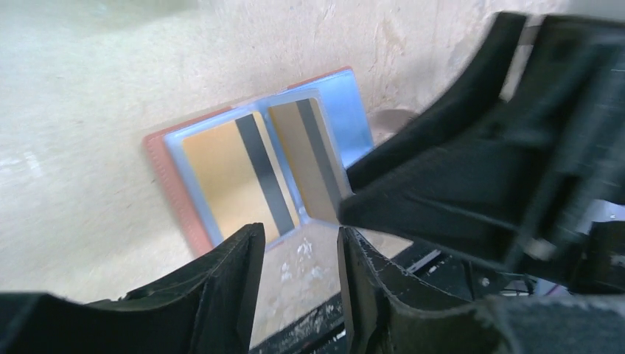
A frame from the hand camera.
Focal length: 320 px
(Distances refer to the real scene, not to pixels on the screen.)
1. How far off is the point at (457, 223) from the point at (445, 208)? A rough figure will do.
That's roughly 1 cm.
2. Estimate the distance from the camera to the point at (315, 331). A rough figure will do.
It's roughly 26 cm from the lens.
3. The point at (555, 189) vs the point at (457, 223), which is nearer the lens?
The point at (555, 189) is in front.
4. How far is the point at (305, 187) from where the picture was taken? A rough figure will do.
I'd estimate 22 cm.
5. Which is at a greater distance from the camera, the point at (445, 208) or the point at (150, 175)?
The point at (150, 175), by depth.
